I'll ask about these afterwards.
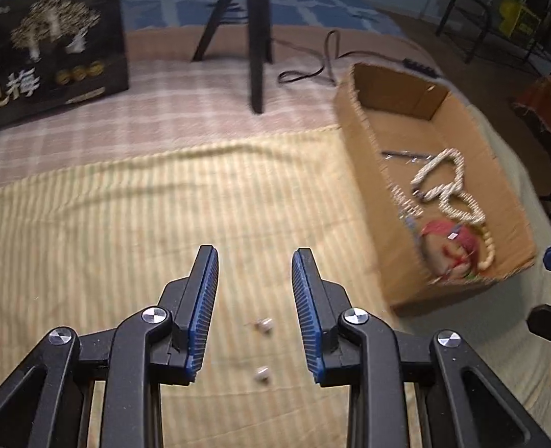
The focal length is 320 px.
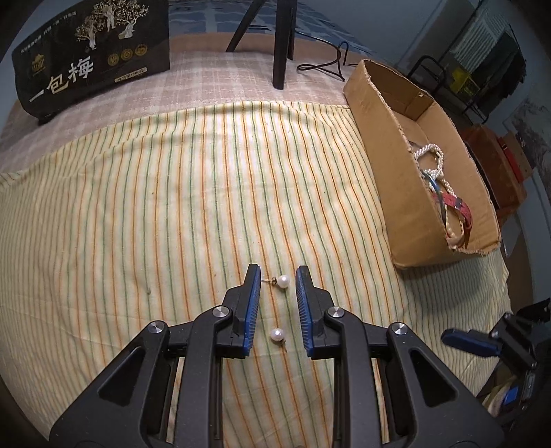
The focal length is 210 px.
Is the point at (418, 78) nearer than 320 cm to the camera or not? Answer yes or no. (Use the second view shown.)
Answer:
yes
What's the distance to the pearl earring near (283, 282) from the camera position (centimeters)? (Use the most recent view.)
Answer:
13.6
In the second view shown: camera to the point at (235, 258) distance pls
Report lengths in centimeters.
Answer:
13.7
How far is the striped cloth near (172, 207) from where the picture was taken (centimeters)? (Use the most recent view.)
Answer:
13.9
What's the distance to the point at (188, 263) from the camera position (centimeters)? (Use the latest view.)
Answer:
12.7
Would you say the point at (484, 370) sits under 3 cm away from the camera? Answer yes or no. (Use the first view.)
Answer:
no
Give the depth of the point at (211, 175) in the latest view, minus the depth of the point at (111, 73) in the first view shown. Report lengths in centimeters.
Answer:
-12.3
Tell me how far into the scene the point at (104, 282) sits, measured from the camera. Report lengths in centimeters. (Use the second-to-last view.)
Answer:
20.8
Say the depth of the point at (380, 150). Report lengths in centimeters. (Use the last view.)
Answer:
17.6
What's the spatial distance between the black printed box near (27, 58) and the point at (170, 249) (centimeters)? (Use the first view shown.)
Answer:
24.6
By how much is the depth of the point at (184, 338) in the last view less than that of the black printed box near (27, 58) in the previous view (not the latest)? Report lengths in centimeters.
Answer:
14.3
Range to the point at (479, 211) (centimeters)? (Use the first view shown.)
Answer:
30.8
